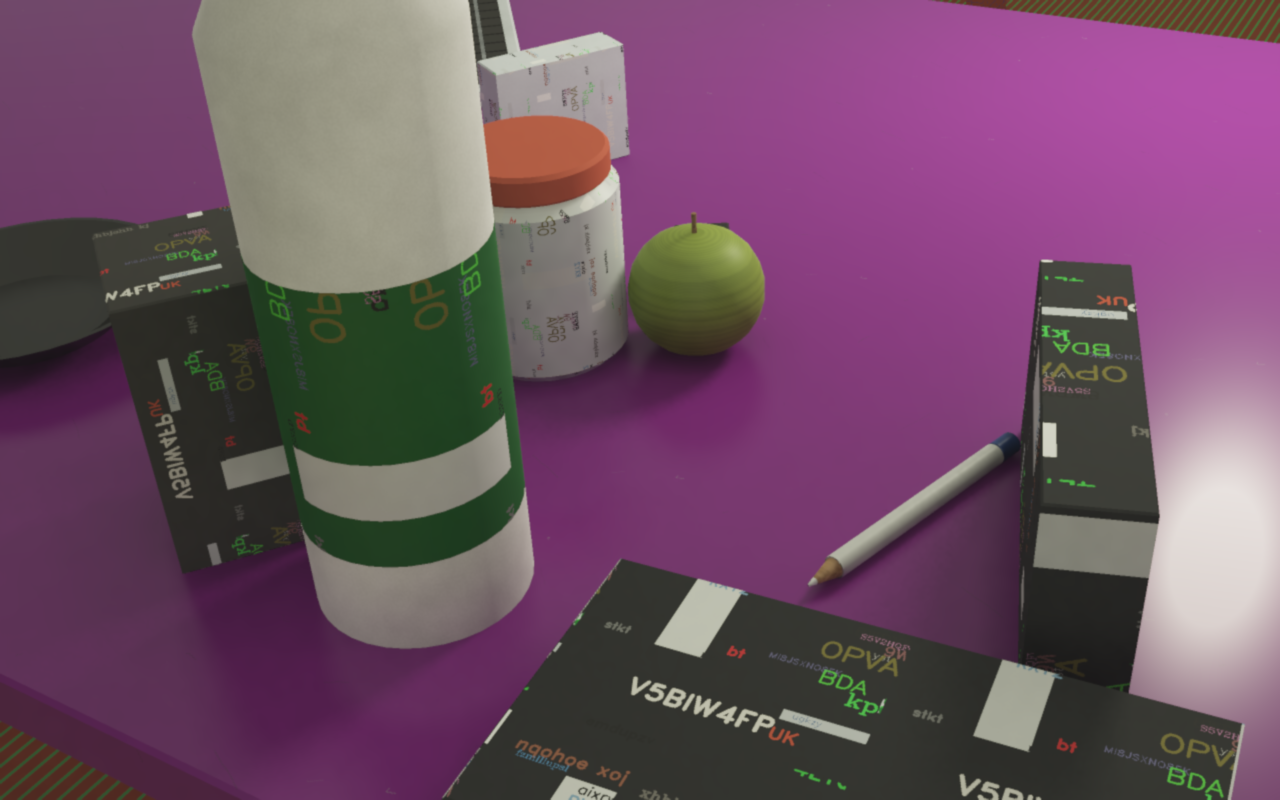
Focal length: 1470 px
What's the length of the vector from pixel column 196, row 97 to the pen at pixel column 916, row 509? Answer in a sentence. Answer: Measured in 3D, the distance from pixel column 196, row 97 to the pen at pixel column 916, row 509 is 27.2 inches.
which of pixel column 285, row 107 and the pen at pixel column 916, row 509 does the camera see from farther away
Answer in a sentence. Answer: In terms of distance to the camera, between pixel column 285, row 107 and the pen at pixel column 916, row 509 the larger belongs to the pen at pixel column 916, row 509.
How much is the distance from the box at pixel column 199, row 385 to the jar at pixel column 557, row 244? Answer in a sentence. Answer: The segment joining the box at pixel column 199, row 385 and the jar at pixel column 557, row 244 has a length of 7.2 inches.
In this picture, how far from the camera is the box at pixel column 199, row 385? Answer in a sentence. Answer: From the viewpoint of this photo, the box at pixel column 199, row 385 is 22.4 inches away.
